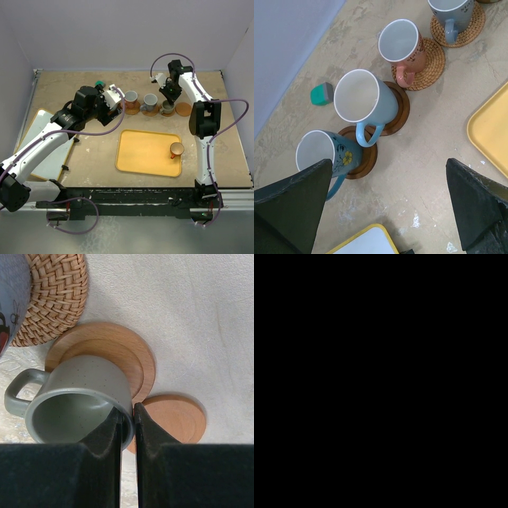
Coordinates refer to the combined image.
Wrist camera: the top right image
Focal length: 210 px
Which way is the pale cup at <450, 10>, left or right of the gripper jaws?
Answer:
right
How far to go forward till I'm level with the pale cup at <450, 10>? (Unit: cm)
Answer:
23.8 cm
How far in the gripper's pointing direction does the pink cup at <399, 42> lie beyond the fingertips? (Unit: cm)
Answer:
26.6 cm
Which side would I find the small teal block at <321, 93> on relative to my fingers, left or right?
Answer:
left
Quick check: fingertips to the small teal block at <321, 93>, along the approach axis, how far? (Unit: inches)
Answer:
11.3 in
